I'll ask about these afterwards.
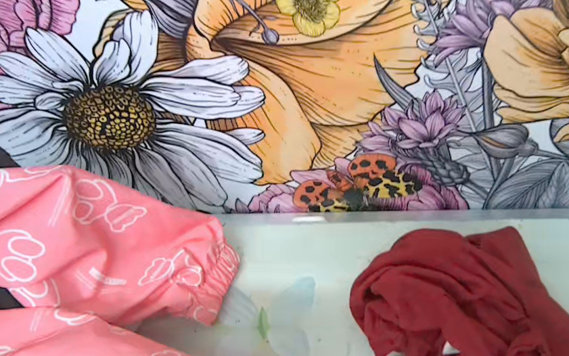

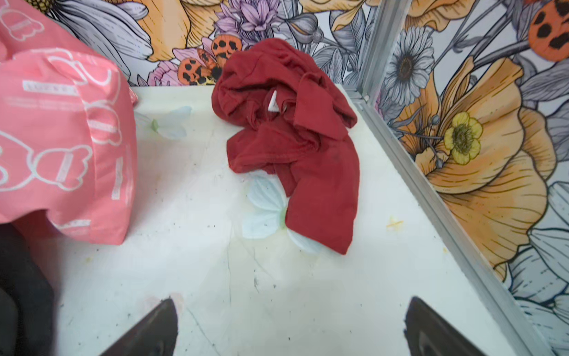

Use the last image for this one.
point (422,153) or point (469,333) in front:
Point (469,333)
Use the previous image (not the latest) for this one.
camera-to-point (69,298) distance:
41.7 cm
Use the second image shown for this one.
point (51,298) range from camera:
18.7 cm
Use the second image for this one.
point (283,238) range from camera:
24.1 cm
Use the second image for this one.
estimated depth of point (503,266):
26.6 cm
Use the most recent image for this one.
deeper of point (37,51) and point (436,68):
Point (436,68)
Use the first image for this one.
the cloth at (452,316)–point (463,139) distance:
20.3 cm
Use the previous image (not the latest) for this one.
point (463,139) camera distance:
46.6 cm
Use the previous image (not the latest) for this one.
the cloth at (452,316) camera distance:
32.7 cm
